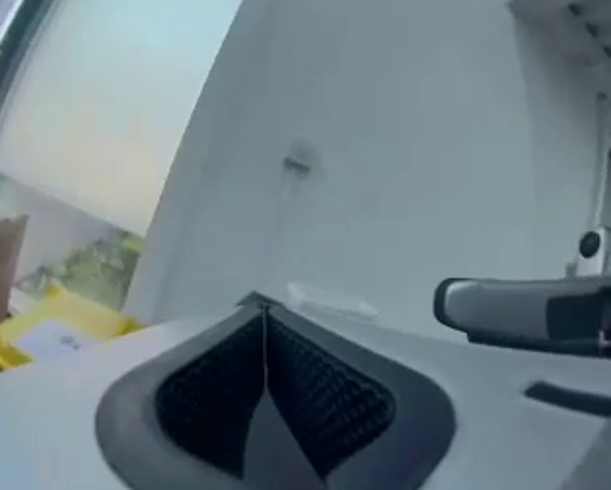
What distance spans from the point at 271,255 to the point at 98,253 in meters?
0.748

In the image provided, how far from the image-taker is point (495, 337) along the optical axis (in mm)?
133

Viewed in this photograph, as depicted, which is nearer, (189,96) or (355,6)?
(355,6)

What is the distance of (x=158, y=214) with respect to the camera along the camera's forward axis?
782mm

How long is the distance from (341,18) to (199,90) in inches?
24.34

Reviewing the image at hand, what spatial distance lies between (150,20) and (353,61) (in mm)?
882

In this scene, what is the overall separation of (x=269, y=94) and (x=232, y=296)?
2.104 ft

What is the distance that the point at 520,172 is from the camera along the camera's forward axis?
1.189m

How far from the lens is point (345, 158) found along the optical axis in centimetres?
92.7

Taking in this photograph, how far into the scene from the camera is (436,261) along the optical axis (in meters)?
1.113

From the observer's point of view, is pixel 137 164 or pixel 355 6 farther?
pixel 137 164

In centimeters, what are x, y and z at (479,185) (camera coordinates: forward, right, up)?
(111.9, 71.0, 20.6)

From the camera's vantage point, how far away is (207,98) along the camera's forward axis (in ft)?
2.459

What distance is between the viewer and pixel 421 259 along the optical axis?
1.090 meters

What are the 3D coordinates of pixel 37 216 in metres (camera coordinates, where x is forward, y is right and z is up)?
(0.942, -1.114, 0.051)

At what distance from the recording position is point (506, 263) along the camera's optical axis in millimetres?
1242

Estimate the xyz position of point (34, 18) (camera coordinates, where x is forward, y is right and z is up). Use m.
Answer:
(0.678, -1.173, 0.916)

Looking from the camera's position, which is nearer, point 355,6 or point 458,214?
point 355,6

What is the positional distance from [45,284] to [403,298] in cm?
146.7

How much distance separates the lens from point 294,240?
0.935 meters

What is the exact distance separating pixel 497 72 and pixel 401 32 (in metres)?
0.526
